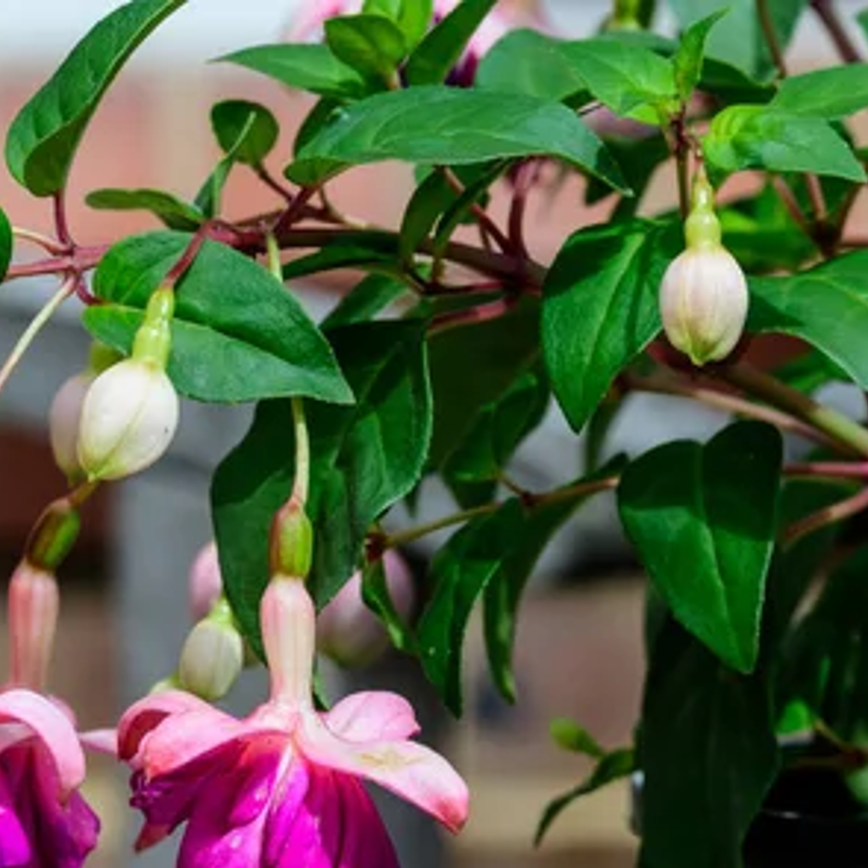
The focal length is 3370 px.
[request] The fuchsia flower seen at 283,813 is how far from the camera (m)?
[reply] It's 0.460 metres away.
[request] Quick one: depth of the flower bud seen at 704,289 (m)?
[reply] 0.478 metres.
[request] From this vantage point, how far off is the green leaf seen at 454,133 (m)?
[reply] 0.479 metres from the camera.
